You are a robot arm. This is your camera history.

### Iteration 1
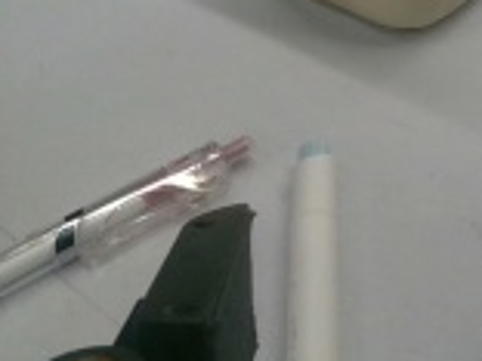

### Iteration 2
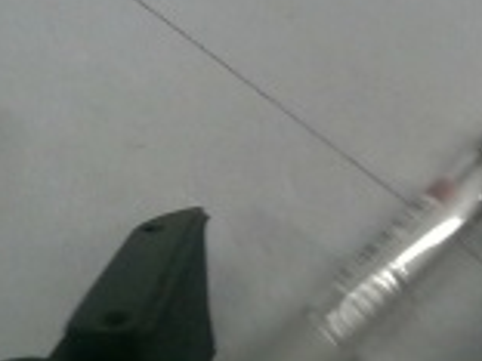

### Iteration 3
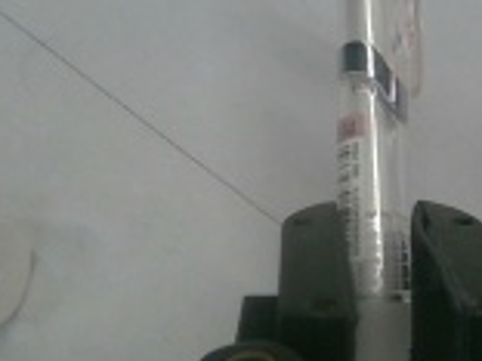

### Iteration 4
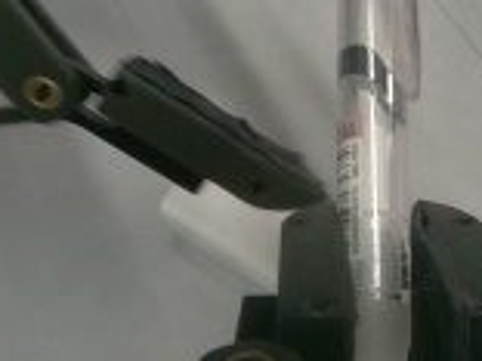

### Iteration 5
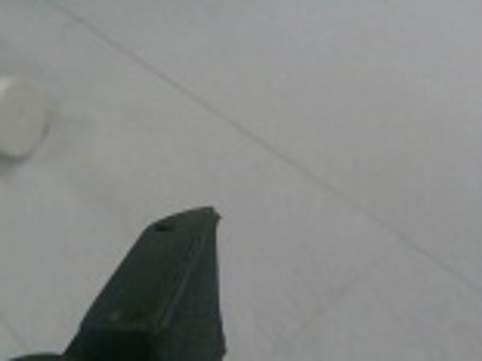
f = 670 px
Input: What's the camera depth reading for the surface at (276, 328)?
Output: 16.9cm
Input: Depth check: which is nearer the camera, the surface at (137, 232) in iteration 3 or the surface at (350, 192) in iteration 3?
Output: the surface at (350, 192) in iteration 3
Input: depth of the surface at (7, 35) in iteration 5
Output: 28.0cm
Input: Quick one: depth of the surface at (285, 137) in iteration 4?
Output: 20.1cm
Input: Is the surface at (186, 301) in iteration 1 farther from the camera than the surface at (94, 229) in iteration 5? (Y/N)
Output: N
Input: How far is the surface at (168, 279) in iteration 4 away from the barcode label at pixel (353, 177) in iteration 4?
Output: 10.9cm
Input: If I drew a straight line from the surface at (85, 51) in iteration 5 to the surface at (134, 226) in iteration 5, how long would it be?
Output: 9.5cm
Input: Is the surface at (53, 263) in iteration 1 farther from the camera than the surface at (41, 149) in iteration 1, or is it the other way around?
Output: the surface at (41, 149) in iteration 1
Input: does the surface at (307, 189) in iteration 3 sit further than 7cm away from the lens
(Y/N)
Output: Y
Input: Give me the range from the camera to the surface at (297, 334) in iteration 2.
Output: 10.5cm
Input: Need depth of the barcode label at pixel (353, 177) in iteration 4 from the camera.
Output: 9.0cm
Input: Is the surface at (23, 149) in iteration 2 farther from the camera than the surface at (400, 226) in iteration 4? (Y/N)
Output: Y
